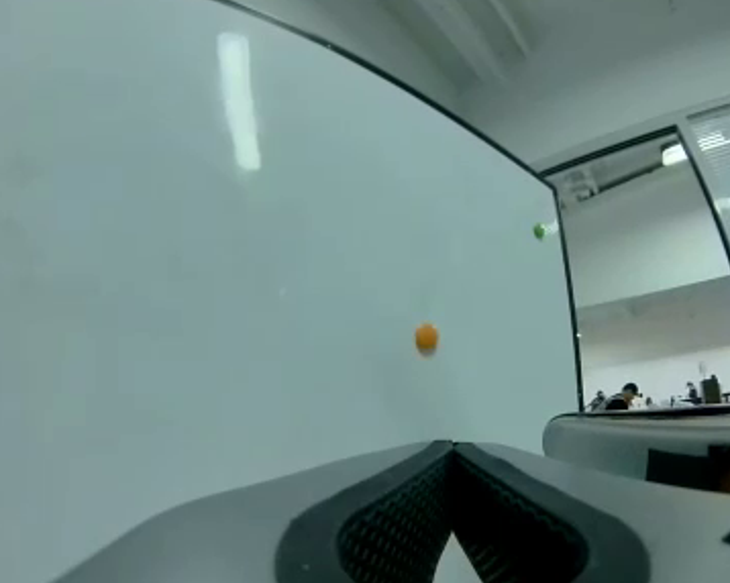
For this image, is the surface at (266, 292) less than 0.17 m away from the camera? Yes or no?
No.

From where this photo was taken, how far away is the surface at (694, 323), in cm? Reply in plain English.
In this image, the depth of the surface at (694, 323) is roughly 204.6 cm.

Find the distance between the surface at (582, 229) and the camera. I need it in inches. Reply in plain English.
The range from the camera to the surface at (582, 229) is 111.5 in.

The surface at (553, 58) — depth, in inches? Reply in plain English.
The surface at (553, 58) is at a depth of 57.2 in.

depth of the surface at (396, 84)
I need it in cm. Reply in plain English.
From where the picture was taken, the surface at (396, 84) is about 45.8 cm away.

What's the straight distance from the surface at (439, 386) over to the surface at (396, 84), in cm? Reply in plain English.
As the crow flies, the surface at (439, 386) to the surface at (396, 84) is 47.3 cm.

